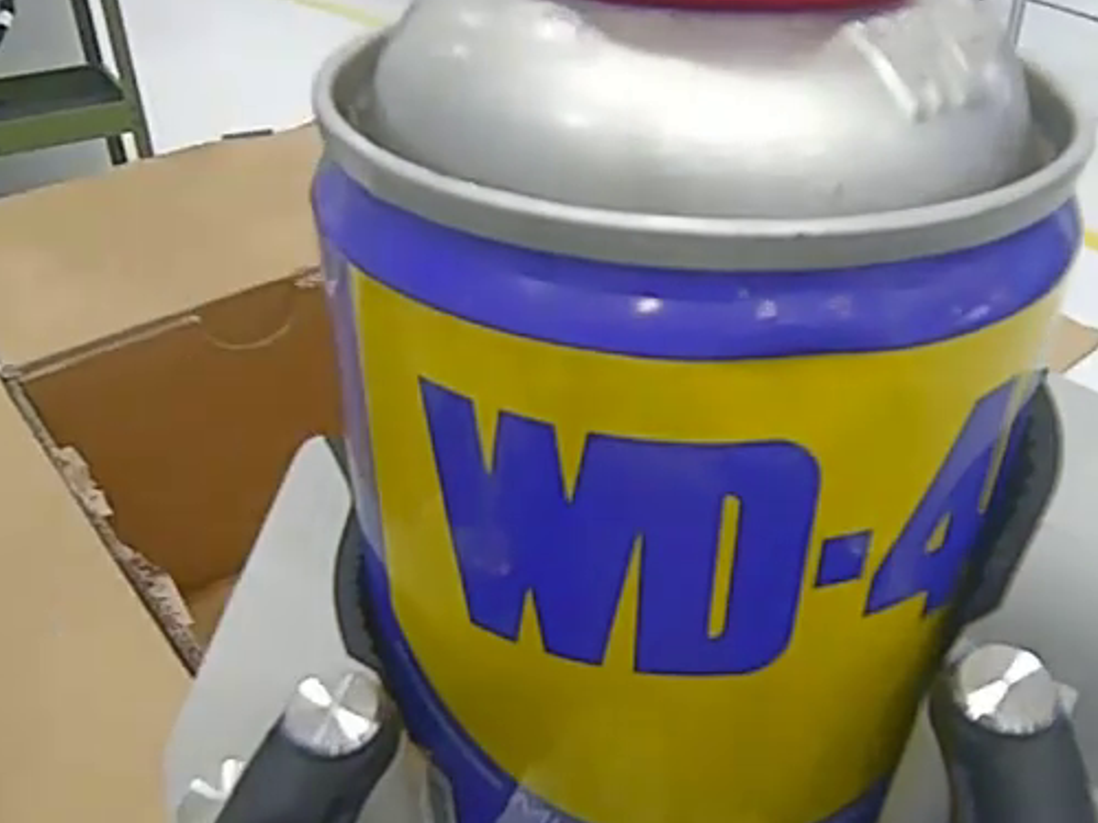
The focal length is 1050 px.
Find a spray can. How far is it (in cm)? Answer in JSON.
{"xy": [697, 205], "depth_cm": 6.9}
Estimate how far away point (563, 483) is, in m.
0.076
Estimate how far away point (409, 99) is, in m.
0.079
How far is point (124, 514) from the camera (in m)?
0.501
